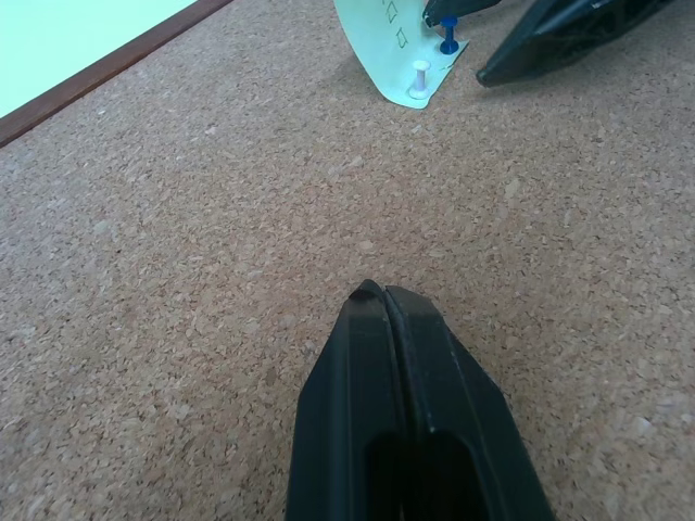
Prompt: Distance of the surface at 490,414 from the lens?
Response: 64 mm

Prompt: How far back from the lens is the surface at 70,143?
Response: 169 mm

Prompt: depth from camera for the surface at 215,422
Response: 94 mm

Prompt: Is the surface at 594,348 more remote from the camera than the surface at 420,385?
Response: Yes

